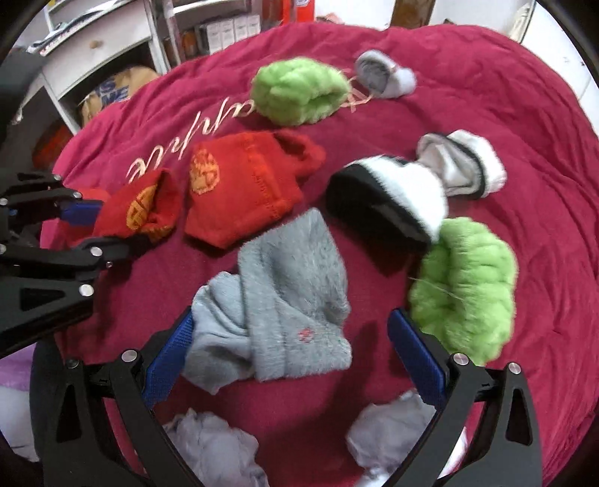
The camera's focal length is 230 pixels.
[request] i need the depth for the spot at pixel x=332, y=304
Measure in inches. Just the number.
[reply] 3.7
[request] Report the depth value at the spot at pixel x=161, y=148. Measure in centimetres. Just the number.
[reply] 16.8
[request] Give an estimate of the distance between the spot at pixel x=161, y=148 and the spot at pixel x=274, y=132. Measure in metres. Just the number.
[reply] 0.111
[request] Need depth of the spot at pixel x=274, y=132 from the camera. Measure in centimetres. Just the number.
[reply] 13.8
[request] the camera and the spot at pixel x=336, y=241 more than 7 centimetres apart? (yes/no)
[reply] yes
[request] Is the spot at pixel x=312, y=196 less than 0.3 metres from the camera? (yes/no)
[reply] yes
